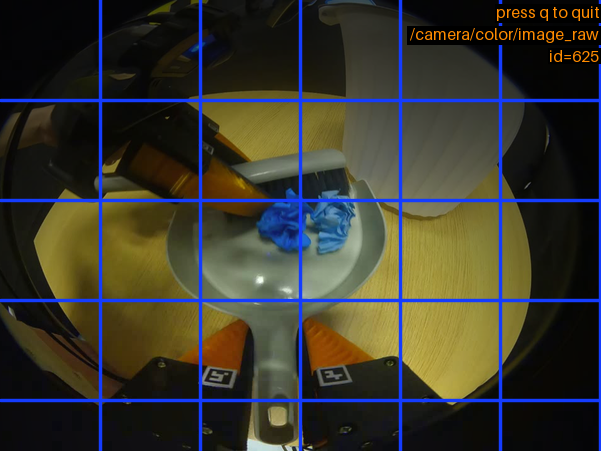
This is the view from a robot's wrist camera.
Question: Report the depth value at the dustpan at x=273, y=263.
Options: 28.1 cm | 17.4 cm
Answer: 17.4 cm

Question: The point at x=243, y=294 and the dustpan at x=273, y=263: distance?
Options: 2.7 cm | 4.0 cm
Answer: 4.0 cm

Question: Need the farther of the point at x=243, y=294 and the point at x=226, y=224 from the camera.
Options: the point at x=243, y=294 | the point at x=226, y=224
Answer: the point at x=226, y=224

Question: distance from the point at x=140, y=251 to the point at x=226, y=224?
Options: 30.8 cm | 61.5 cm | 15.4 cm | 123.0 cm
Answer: 15.4 cm

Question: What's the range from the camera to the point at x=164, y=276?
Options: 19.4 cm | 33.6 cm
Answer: 19.4 cm

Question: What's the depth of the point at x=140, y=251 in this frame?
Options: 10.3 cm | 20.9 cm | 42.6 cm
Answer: 20.9 cm

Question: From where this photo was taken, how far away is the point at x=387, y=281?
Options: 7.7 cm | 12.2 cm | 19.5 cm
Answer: 19.5 cm

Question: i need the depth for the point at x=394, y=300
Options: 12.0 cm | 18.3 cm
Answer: 18.3 cm

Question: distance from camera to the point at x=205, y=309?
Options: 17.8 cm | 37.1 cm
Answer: 17.8 cm

